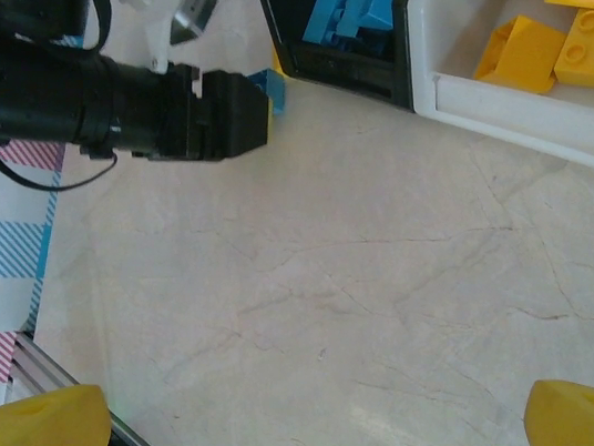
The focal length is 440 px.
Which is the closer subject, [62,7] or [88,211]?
[62,7]

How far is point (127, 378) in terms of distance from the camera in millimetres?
482

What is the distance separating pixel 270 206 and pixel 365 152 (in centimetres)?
9.7

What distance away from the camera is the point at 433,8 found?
0.723ft

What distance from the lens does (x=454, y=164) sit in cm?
27.4

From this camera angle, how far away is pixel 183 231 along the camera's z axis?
0.447 meters

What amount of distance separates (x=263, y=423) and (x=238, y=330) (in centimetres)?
8.0

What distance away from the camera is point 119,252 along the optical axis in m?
0.523

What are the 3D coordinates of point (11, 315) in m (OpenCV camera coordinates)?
(-0.451, 0.146, 0.688)

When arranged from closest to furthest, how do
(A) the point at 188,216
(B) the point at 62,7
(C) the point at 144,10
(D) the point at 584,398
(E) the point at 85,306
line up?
(D) the point at 584,398 < (B) the point at 62,7 < (C) the point at 144,10 < (A) the point at 188,216 < (E) the point at 85,306

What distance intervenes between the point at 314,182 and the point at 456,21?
15.2 cm

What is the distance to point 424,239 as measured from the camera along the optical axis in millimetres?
281

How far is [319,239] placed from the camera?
0.336 m

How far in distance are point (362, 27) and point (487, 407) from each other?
0.816 feet

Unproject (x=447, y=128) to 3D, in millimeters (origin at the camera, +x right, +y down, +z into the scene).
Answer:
(97, -61, 281)

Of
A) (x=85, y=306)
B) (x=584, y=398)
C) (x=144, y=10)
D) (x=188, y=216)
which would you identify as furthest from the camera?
(x=85, y=306)

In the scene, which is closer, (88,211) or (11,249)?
(88,211)

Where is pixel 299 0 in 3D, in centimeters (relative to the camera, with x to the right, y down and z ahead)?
(0.2, -15.6, 31.1)

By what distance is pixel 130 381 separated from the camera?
0.480m

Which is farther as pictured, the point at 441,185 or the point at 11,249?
the point at 11,249

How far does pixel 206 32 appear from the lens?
18.06 inches

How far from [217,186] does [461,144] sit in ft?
0.760

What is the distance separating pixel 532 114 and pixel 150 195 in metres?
0.399
